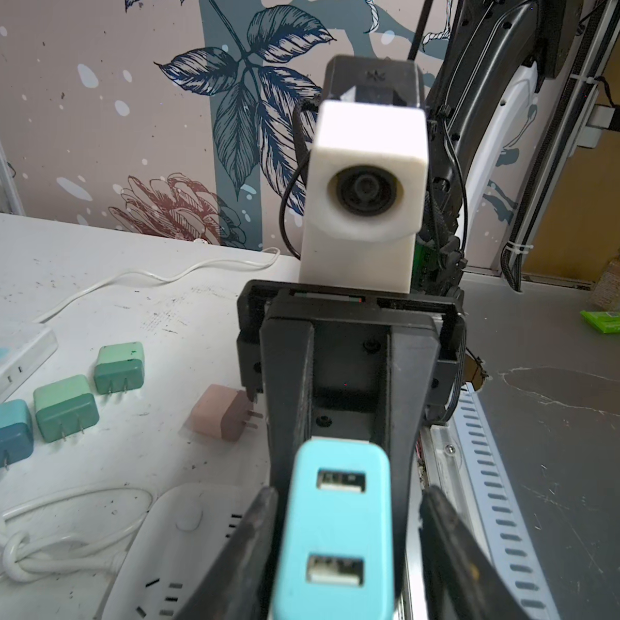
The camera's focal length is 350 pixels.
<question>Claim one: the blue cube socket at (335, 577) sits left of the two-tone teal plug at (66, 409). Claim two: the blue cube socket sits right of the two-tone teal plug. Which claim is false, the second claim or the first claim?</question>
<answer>the first claim</answer>
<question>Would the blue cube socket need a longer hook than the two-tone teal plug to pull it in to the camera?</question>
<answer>no</answer>
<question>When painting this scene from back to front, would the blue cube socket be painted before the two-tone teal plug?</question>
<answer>no</answer>
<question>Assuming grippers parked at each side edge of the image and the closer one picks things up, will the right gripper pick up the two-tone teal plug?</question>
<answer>no</answer>
